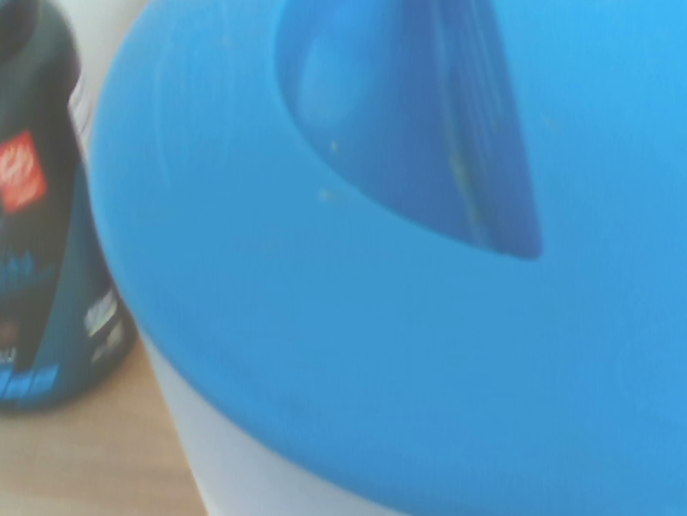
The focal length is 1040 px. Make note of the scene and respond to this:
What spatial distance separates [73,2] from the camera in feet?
2.16

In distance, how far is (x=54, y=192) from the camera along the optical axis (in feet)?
1.62

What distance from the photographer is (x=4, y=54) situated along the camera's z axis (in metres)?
0.45

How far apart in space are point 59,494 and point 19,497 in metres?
0.02

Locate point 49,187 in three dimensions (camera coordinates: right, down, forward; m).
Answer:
(-0.138, -0.033, 0.492)

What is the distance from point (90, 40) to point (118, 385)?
0.765 feet

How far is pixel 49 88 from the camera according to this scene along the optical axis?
1.550 feet

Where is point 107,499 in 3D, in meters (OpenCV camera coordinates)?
(-0.120, 0.124, 0.530)

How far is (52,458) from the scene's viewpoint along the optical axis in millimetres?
549

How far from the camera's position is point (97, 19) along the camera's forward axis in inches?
26.23

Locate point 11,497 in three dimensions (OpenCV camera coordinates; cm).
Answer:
(-17.0, 12.3, 53.2)

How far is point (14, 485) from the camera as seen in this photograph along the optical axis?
53.7cm

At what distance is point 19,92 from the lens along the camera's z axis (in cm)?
45.9

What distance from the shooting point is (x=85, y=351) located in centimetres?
55.9

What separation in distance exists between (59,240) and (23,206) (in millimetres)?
32
